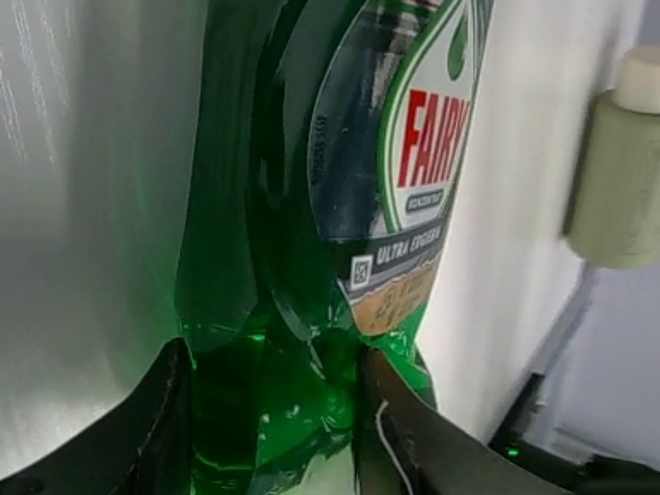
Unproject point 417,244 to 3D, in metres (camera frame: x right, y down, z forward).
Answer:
(0.018, -0.001, 0.138)

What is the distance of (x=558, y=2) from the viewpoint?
14.00 inches

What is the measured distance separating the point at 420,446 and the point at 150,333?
8.6cm

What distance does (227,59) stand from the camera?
117 millimetres

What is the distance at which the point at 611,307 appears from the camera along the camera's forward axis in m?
0.798

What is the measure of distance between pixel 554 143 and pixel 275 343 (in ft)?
1.186

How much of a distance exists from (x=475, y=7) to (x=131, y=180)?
78 mm

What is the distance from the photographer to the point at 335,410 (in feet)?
0.427

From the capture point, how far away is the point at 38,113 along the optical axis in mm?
115

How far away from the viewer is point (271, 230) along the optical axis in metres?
0.118

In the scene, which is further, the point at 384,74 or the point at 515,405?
the point at 515,405

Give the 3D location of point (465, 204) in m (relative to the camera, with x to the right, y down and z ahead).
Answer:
(0.065, -0.020, 0.326)

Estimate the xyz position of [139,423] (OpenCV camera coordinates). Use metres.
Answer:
(-0.030, 0.028, 0.102)

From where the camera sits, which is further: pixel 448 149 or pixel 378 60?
pixel 448 149

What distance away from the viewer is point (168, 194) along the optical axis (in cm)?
15.0

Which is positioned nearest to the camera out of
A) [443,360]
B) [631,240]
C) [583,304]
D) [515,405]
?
[443,360]

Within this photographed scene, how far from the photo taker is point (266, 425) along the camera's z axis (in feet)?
0.407

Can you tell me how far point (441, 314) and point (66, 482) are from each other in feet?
0.921

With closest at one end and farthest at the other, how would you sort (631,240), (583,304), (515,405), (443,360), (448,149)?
(448,149) < (443,360) < (631,240) < (515,405) < (583,304)

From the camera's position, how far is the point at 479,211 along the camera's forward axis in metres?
0.348

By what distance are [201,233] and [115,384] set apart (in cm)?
3.1
